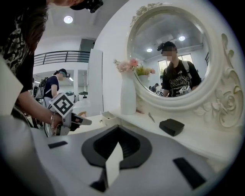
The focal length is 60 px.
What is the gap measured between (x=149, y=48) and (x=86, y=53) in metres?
3.05

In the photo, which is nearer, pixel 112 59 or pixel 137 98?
pixel 137 98

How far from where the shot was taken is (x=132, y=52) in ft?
1.18

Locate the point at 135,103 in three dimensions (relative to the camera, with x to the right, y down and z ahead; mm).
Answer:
(83, 33, 316)

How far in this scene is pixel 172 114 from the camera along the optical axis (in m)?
0.18

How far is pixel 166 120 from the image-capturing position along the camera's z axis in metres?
0.17

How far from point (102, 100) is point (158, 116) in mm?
957

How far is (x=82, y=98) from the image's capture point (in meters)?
1.89

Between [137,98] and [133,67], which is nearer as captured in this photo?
[133,67]

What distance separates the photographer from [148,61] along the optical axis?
0.951 feet

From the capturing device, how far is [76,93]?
2.16 m

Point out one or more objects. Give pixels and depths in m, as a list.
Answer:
- drawer (108, 115): 0.388 m

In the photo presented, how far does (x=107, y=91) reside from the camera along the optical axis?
32.93 inches

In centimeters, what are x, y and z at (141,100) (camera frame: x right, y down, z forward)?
(11.5, 1.6, 31.7)

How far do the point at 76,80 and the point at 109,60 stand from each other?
91.24 inches

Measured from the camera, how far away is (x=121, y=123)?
1.085 ft

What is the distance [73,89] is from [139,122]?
3.04 meters

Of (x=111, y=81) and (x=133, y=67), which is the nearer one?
(x=133, y=67)
